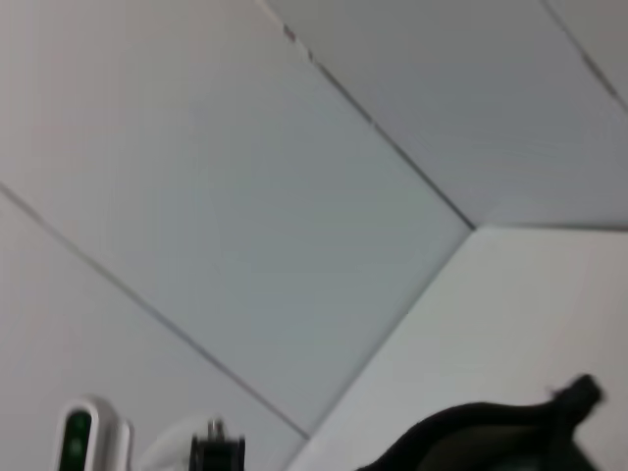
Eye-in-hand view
Prompt: If I'm looking through this camera, how far away is pixel (208,347) in centimeters? Just the number.
Response: 81.7

Prompt: the camera and pixel (476,231) more than 200 centimetres apart? True or false?
Response: false

Prompt: Find the distance between pixel (245,130) and the camera. (Unit: centimeters) Just the number.
Response: 82.2

Prompt: Please verify whether the lens is less than 180 centimetres from pixel (167,155). True or false?
Response: true

Prompt: Work out how far pixel (285,185) is from the camera's viewpoint. (Unit: centimeters) Just the number.
Response: 84.2

Prompt: Quick one: depth of pixel (185,172) in centimeters? Just the number.
Response: 80.0

Prompt: What's the z-distance of pixel (206,410) from the camera in centimeters? Just the number.
Response: 81.9

Prompt: Next, the distance between pixel (476,231) and pixel (185,172). (Unit: centimeters) Just the number.
Response: 44.4

